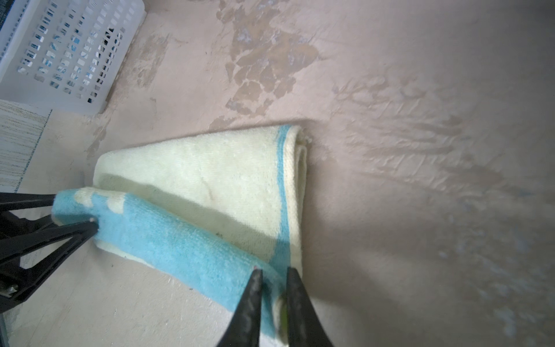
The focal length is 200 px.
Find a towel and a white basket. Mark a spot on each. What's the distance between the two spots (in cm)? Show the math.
Towel: pixel (218, 186), depth ≈ 14.7 cm
White basket: pixel (66, 41), depth ≈ 25.2 cm
Difference across the image ≈ 28.2 cm
Depth difference = 25.2 - 14.7 = 10.5 cm
Total distance = √(difference across the image² + depth difference²) = √(28.2² + 10.5²) = 30.1 cm
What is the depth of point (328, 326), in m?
0.108
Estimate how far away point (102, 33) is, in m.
0.282
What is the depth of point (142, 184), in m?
0.191
